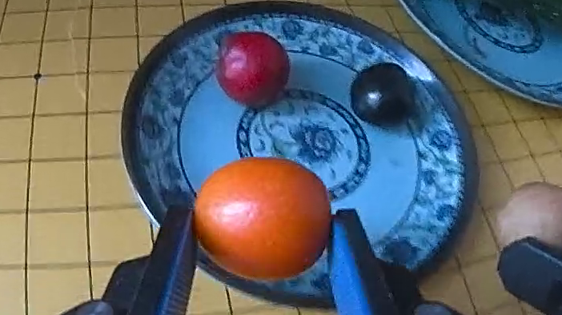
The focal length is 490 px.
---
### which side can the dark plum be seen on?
right

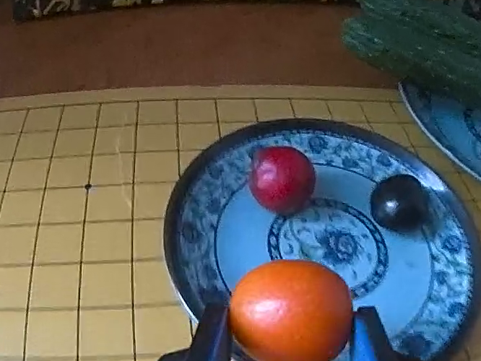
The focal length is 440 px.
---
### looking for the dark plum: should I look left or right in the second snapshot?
right

